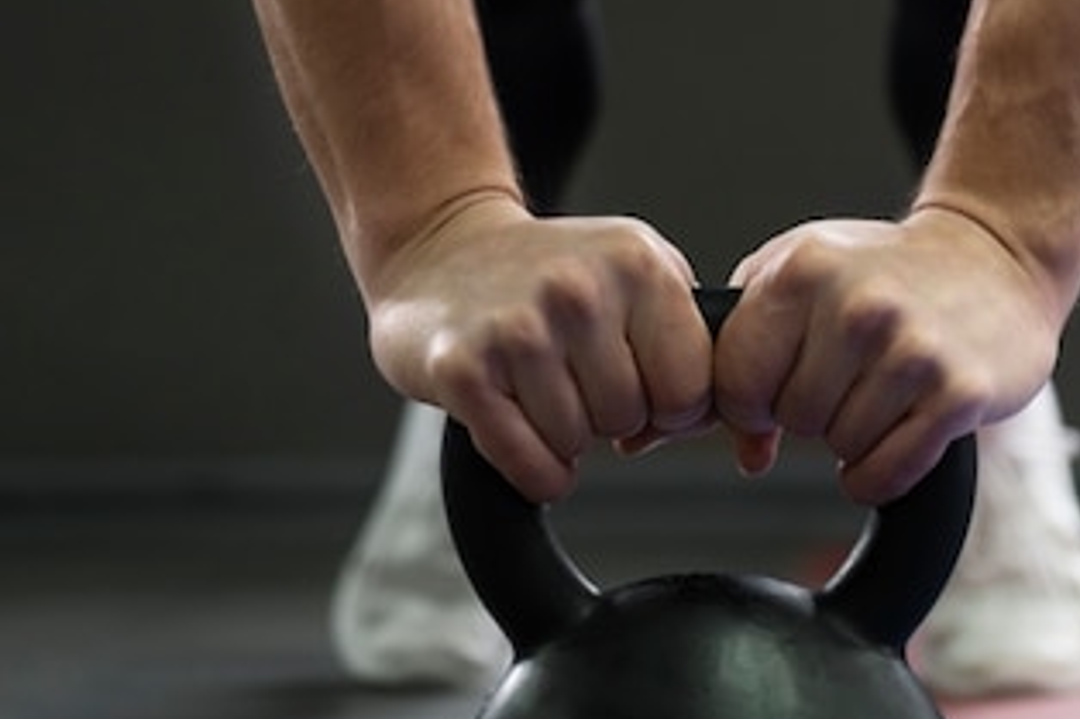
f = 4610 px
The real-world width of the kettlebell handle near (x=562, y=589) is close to 0.18 m.
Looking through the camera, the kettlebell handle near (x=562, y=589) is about 1.64 m away.
